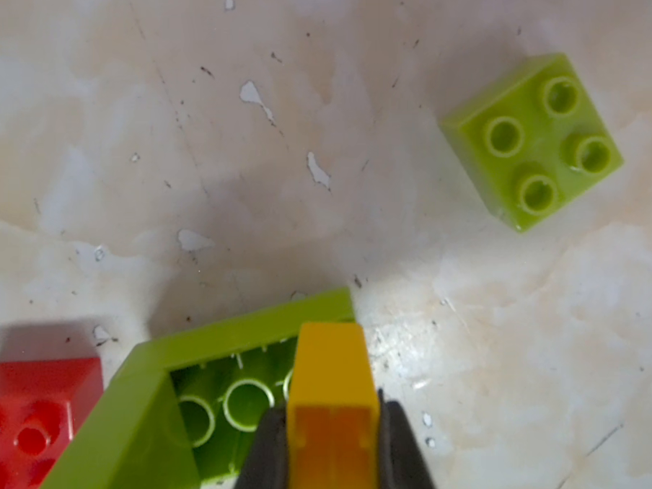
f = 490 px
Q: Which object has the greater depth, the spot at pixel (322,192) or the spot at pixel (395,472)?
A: The spot at pixel (322,192).
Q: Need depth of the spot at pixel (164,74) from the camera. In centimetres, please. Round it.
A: Approximately 13 cm.
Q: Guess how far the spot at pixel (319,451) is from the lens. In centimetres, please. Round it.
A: Approximately 8 cm.
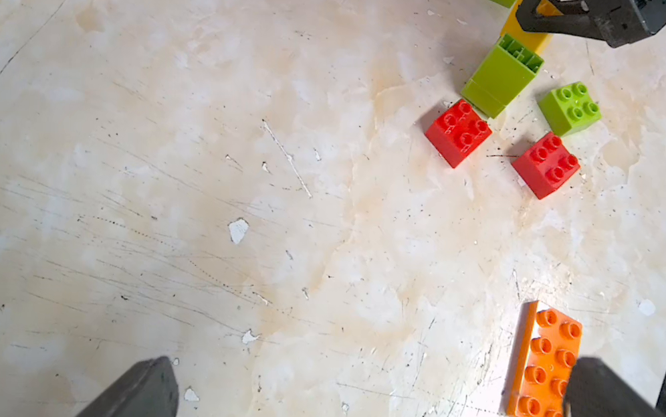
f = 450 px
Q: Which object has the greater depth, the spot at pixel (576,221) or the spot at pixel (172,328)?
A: The spot at pixel (576,221).
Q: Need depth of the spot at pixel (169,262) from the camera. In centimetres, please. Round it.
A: Approximately 26 cm.
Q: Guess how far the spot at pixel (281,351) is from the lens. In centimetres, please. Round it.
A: Approximately 26 cm.
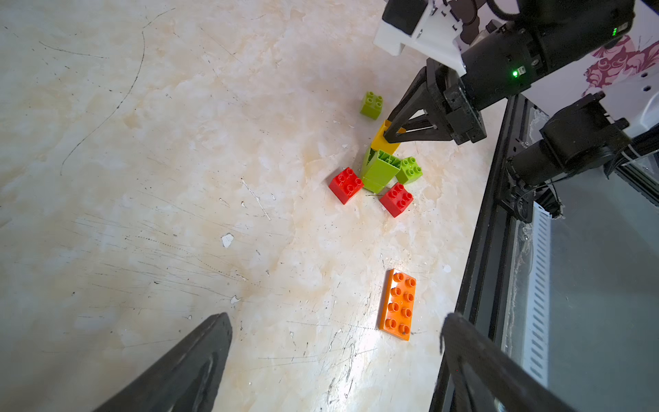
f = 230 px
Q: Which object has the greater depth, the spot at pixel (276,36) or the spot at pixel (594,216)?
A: The spot at pixel (594,216).
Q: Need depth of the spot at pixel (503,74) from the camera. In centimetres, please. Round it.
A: Approximately 21 cm.
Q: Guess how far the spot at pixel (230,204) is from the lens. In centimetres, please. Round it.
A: Approximately 25 cm.
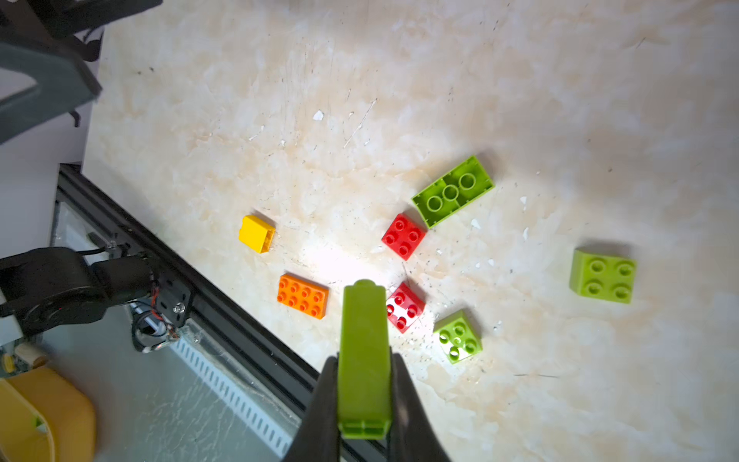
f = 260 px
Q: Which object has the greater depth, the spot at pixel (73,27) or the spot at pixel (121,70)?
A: The spot at pixel (121,70).
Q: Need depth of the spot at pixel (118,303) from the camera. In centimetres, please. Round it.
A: Approximately 36 cm.
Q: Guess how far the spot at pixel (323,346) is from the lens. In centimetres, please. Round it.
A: Approximately 31 cm.
